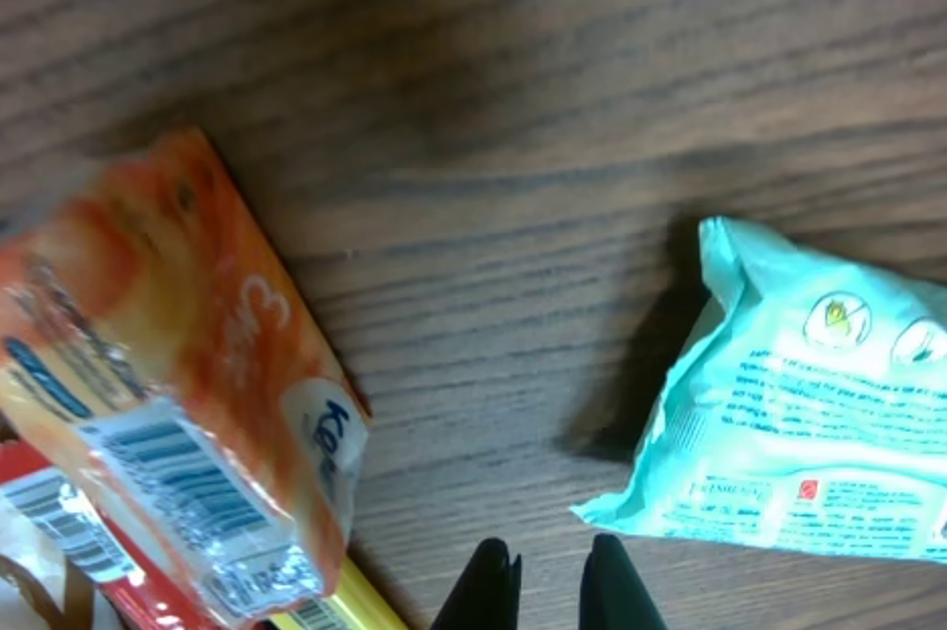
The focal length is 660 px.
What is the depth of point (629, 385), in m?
0.159
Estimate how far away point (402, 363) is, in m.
0.150
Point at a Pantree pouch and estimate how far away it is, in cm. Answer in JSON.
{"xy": [887, 406], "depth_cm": 13.5}
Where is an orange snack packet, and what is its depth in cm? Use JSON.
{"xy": [124, 325], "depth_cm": 8.5}
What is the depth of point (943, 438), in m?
0.141
